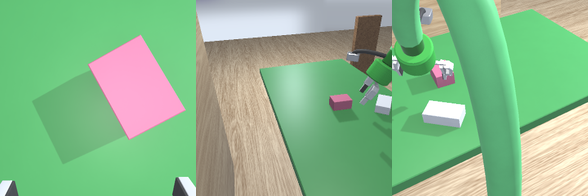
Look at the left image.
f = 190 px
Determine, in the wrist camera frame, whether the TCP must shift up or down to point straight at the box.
up
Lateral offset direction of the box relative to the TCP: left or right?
right
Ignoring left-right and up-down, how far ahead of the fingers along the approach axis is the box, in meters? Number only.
0.054
